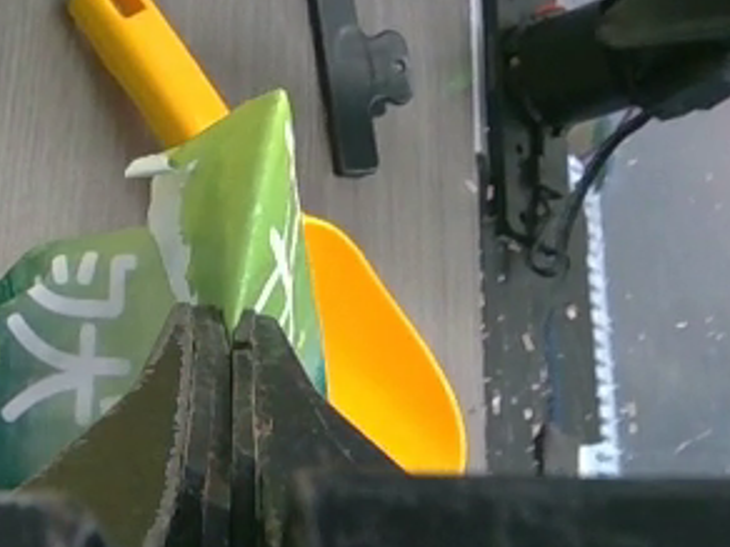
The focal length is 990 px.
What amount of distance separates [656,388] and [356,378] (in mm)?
319

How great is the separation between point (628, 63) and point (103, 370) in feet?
1.354

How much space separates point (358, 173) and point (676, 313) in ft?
1.062

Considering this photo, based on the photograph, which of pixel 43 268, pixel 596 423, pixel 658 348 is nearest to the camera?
pixel 43 268

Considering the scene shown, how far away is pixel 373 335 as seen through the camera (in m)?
0.375

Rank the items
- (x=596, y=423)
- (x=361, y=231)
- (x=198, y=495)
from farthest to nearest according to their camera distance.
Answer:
1. (x=596, y=423)
2. (x=361, y=231)
3. (x=198, y=495)

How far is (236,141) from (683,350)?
576 mm

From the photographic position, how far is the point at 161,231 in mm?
165

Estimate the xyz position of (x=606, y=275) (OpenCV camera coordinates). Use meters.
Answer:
(0.144, 0.000, 0.618)

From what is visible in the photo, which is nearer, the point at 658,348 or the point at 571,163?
the point at 571,163

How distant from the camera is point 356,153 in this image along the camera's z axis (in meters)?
0.442

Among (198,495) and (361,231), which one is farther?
(361,231)

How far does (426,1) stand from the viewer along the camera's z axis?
1.724 feet

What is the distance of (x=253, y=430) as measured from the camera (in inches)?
3.71

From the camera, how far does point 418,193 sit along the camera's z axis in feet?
1.597

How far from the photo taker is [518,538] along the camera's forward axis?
35 millimetres

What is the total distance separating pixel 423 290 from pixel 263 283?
33.0 cm

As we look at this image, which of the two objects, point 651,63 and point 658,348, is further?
point 658,348

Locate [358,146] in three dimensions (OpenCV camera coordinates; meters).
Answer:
(-0.004, -0.058, 0.444)

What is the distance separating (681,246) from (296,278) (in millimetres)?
601

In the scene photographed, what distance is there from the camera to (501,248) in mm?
534

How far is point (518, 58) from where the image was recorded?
556 millimetres

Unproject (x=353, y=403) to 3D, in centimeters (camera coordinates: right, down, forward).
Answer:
(-0.5, 4.8, 37.5)
